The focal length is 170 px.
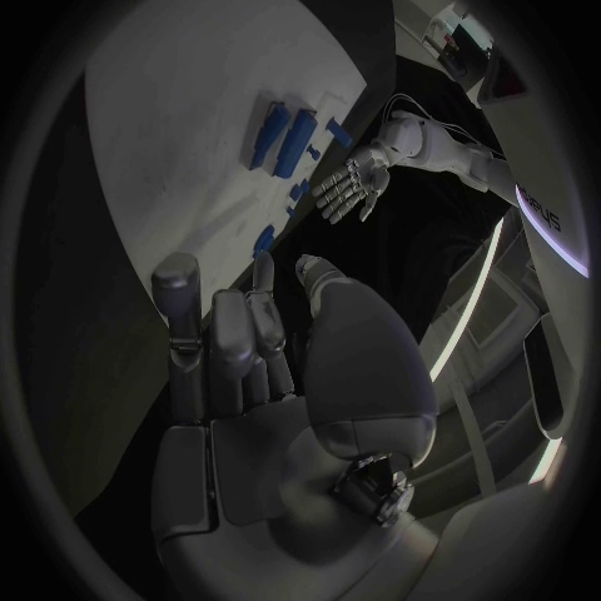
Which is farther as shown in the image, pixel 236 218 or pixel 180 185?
pixel 236 218

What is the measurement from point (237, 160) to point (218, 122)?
0.172ft

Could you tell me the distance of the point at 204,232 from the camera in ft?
0.574

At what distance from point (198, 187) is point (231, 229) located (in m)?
0.109

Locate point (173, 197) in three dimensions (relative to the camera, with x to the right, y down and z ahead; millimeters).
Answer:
(-96, -64, 102)

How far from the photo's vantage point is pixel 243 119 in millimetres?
107

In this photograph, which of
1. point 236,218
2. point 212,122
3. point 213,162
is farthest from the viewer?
point 236,218

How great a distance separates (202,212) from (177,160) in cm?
6.8

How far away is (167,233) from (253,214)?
0.161 metres

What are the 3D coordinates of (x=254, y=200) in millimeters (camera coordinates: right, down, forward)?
(-62, -119, 233)

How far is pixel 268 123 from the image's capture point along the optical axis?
122mm

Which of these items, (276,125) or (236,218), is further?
(236,218)

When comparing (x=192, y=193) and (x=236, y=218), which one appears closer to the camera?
(x=192, y=193)

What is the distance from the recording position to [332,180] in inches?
12.82

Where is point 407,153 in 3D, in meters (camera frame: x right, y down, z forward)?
(0.257, -0.270, 0.281)

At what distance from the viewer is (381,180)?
307 mm

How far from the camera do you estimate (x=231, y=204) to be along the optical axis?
189 millimetres

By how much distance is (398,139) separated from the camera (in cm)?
25.7

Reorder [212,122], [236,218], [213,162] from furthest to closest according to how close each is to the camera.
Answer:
[236,218] → [213,162] → [212,122]

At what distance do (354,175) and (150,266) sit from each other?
0.390 meters

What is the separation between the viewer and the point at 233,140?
0.119m

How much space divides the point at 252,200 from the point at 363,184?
0.886ft

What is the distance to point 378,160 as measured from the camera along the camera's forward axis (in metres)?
0.309
